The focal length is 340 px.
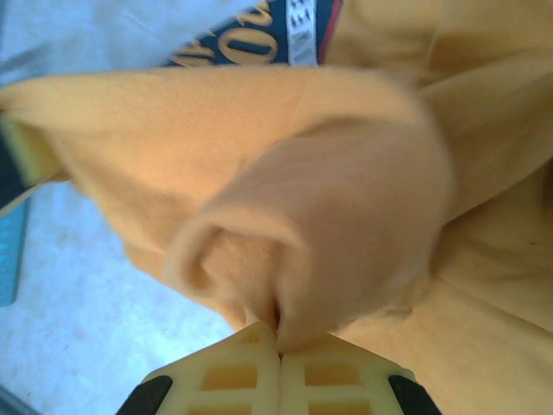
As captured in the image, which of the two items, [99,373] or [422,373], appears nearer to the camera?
[422,373]

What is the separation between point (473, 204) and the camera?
0.14 meters

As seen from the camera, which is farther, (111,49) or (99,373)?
(111,49)

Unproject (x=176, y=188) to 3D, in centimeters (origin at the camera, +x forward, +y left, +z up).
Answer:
(15.1, 4.5, 1.0)

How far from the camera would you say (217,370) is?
0.07 metres

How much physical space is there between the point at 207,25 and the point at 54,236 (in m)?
0.29

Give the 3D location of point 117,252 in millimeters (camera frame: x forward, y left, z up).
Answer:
(328, 154, -40)

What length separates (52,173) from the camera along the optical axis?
6.68 inches

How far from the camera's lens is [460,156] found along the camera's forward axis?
132 mm

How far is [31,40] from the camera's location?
48.8 centimetres

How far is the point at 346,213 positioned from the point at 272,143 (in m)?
0.05

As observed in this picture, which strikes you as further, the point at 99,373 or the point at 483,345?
the point at 99,373

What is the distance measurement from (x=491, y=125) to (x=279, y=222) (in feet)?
0.33

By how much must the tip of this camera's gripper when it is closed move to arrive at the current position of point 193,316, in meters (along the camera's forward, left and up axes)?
(0.177, 0.067, -0.049)

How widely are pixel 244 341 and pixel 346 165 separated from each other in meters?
0.05

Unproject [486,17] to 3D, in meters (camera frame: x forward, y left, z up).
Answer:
(0.129, -0.081, 0.074)

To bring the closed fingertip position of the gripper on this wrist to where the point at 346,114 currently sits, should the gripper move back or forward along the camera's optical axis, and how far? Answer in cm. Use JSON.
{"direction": "forward", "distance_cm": 1.9}

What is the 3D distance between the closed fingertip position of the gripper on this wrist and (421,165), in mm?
65

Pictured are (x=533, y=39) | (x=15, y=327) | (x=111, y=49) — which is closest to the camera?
(x=533, y=39)

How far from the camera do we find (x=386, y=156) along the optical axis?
3.86 inches

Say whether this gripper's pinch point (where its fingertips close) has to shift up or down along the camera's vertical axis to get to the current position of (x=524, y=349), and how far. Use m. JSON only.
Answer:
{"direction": "down", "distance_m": 0.019}

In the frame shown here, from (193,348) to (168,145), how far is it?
18.6cm

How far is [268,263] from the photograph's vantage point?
0.282 feet

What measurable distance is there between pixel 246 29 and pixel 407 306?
182mm

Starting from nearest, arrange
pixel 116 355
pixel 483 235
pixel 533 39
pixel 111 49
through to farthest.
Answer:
pixel 533 39 < pixel 483 235 < pixel 116 355 < pixel 111 49

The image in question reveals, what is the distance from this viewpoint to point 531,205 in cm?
14.4

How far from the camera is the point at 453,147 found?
0.433 feet
